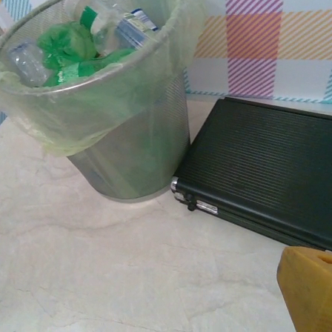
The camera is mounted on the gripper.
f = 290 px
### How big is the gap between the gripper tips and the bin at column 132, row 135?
~29.4 cm.

